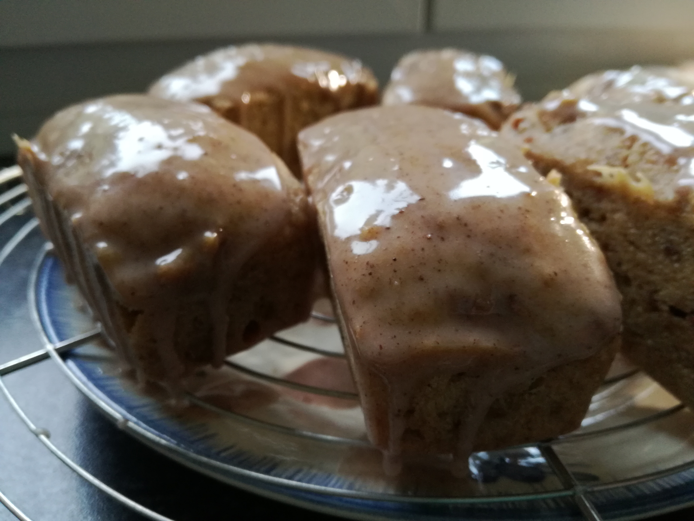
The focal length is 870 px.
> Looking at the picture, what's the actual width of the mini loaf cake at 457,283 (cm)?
~5.5 centimetres
